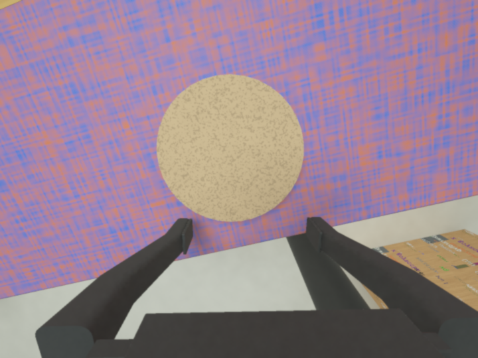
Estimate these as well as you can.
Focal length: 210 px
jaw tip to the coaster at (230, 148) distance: 6 centimeters.
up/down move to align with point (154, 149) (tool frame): Up by 5 centimeters.
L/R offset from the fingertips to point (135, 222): Left by 8 centimeters.
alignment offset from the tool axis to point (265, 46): Right by 1 centimeter, then up by 11 centimeters.
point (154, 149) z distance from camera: 14 centimeters.
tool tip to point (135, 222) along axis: 1 centimeter.
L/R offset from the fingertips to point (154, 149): Left by 6 centimeters.
